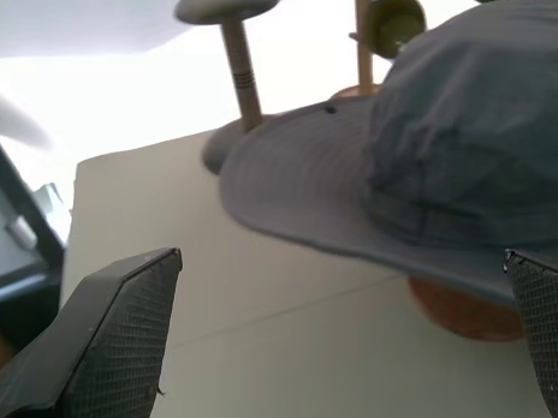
Find the distance between the spot at pixel 502,107 and the camera.
8.4 inches
What is the depth value of the spot at pixel 75,195?
25.1 inches
How far apart, point to point, are the spot at pixel 502,107 and the spot at pixel 527,288?
5.6 inches
Which is closer to where the photo was taken from, the spot at pixel 332,293 or the spot at pixel 533,316?
the spot at pixel 533,316
From this vantage point, how far off is the spot at pixel 363,33?
21.7 inches
The spot at pixel 332,293 and the spot at pixel 363,33: distance?
12.6 inches
Can you tell how far the spot at pixel 411,60 is from the camera?
10.1 inches
